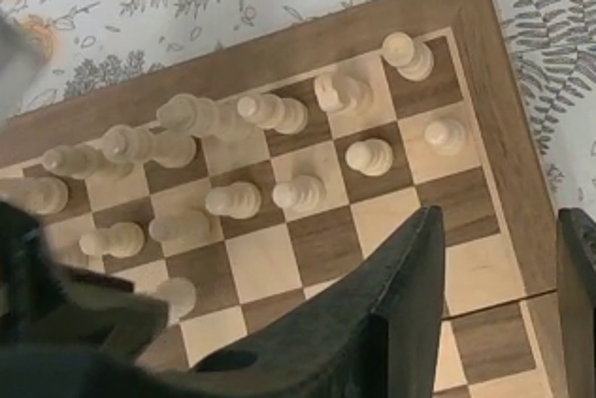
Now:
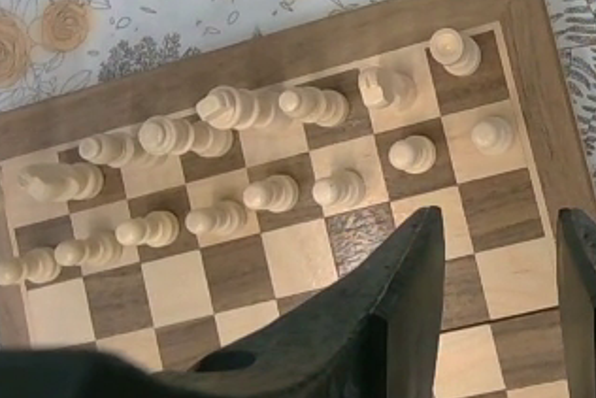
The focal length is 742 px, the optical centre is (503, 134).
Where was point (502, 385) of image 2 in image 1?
[464, 380]
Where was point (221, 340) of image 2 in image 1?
[187, 347]
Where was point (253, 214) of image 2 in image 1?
[217, 221]
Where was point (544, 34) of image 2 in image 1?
[494, 39]
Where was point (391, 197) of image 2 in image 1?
[351, 199]
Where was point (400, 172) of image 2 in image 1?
[359, 175]
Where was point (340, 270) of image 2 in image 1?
[303, 273]
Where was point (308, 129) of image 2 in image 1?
[268, 136]
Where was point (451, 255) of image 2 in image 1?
hidden
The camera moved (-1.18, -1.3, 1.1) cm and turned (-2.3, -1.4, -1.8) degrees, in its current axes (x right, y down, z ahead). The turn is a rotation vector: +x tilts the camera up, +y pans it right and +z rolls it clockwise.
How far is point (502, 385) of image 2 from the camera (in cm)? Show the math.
Same point in image 1: (464, 380)
Lens distortion: small
Without the rotation = (464, 380) rotated by (2.3, 1.4, 1.8) degrees = (475, 346)
Shift in y = 346 - 385 = -39 px
Pixels from centre = 346 - 134 = 212 px
Depth = (focal length × move down - pixels from centre × move ahead) / shift = (742 × (-1.3) - 212 × 1.1) / (-39) = (-964.6 - 233.2) / (-39) = -1197.8 / (-39) = 30.7 cm
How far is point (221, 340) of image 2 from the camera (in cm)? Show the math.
Same point in image 1: (187, 347)
Lens distortion: small
Without the rotation = (187, 347) rotated by (2.3, 1.4, 1.8) degrees = (205, 304)
Shift in y = 304 - 340 = -36 px
Pixels from centre = 304 - 134 = 170 px
Depth = (focal length × move down - pixels from centre × move ahead) / shift = (742 × (-1.3) - 170 × 1.1) / (-36) = (-964.6 - 187) / (-36) = -1151.6 / (-36) = 32.0 cm
